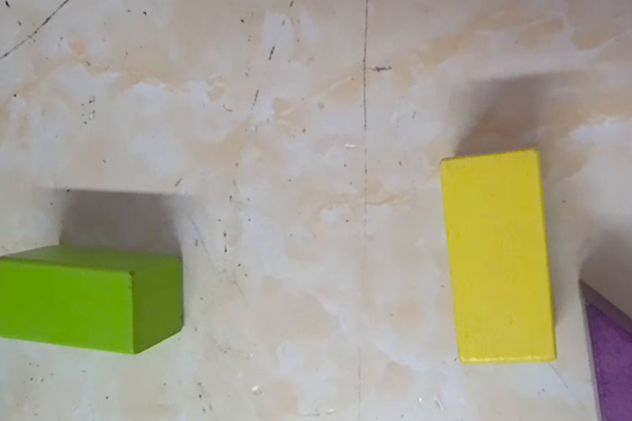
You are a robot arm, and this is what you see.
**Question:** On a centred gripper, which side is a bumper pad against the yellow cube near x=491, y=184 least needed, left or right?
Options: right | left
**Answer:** left

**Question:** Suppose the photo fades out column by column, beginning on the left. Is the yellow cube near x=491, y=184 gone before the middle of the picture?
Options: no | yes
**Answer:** no

